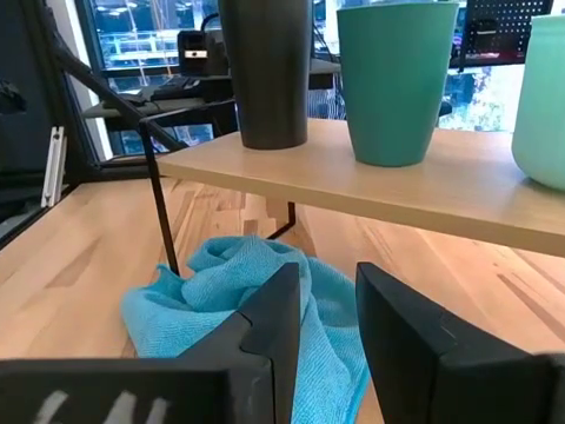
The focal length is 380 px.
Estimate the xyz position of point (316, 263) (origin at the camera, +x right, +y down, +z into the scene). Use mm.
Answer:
(35, 52, 388)

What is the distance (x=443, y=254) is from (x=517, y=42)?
2.390m

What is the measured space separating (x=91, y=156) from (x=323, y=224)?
0.501 m

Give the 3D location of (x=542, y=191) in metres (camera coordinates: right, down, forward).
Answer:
(0.154, -0.012, 0.219)

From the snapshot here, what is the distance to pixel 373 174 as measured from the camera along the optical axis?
0.863ft

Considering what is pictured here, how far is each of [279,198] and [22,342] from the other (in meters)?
0.279

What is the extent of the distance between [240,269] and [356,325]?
0.114 m

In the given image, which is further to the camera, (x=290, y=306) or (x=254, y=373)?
(x=290, y=306)

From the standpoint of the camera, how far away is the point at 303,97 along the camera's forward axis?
1.085 feet

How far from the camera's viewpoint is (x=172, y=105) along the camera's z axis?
1184 mm

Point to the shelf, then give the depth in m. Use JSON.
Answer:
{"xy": [477, 189], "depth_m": 0.229}

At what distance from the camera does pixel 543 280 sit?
38.6cm

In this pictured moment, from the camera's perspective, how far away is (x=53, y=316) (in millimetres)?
378

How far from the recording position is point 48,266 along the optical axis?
18.06 inches

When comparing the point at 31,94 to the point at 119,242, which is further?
the point at 31,94

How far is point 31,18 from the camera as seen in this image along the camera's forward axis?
0.623 metres

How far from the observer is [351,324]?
33.7cm

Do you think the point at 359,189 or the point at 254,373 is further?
the point at 359,189
